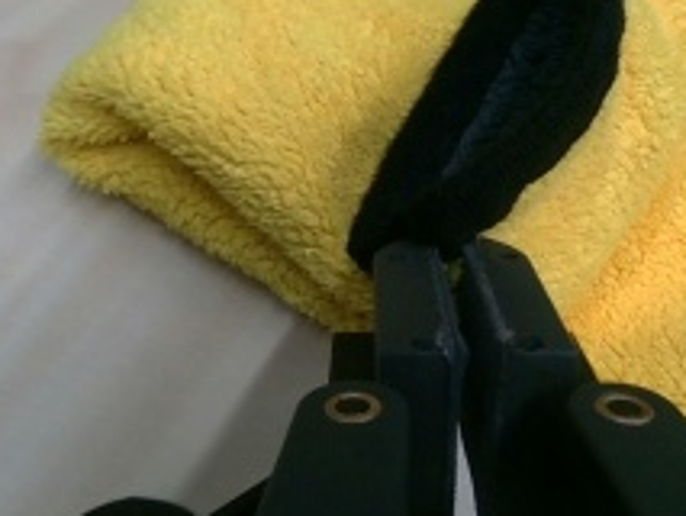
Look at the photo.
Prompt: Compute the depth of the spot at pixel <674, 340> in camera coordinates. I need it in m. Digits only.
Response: 0.112

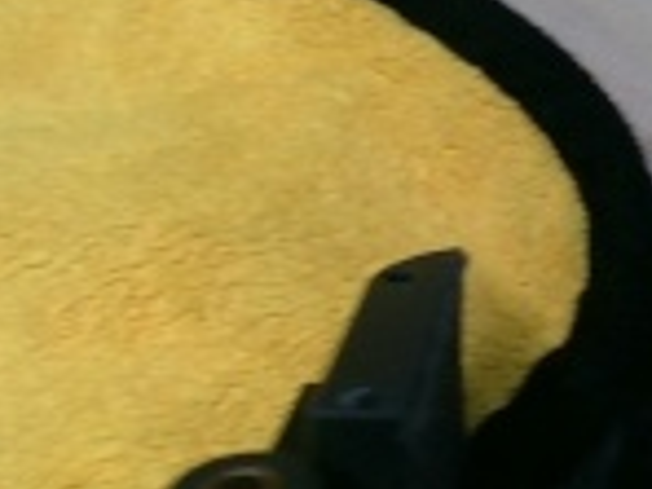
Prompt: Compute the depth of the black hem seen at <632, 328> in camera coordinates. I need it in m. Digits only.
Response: 0.111

